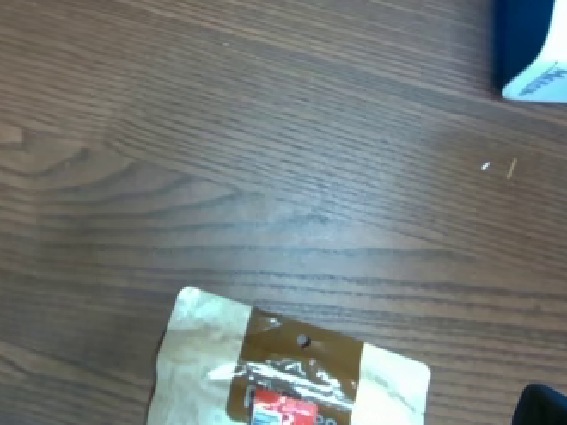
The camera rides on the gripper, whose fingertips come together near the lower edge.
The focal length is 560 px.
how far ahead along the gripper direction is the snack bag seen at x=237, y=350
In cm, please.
18.1
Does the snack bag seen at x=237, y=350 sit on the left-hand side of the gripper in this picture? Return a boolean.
false
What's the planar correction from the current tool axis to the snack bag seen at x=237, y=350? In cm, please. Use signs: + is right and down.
(1.9, 13.2)
